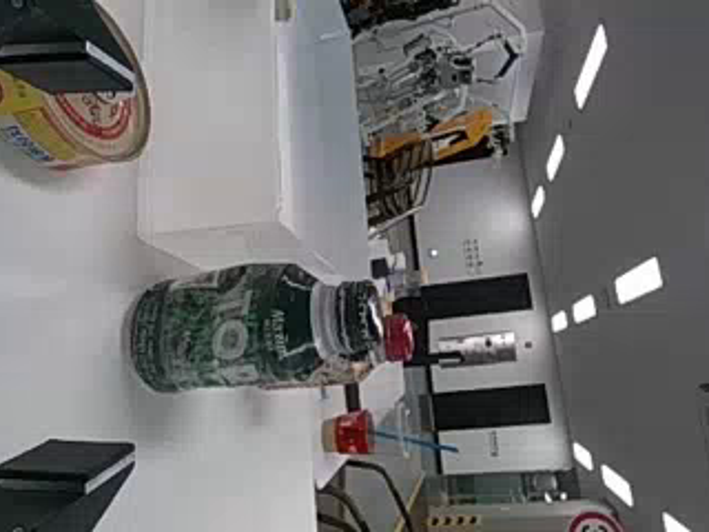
Prompt: In this picture, how far from the camera is the spot at pixel x=335, y=151, in metres? Just the number.
Response: 0.56

Prompt: please estimate depth for the spot at pixel x=402, y=176
Measure in metres. Just the number.
Response: 4.15

Prompt: Camera-wise, the spot at pixel x=668, y=293 or the spot at pixel x=278, y=371, which is closer?
Response: spot at pixel x=278, y=371

Prompt: How far from the camera would you say the spot at pixel x=670, y=213 is, in metres? Just the number.
Response: 3.88

Prompt: Let me know the depth of the spot at pixel x=521, y=89. Measure in metres. Just the number.
Response: 7.43

Prompt: what depth is the spot at pixel x=619, y=477 at
Measure in metres. Just the number.
Response: 5.78

Prompt: How much distance lies between the spot at pixel x=402, y=176 and the spot at pixel x=335, y=151, point to point, in metres? Just the number.
Response: 3.67

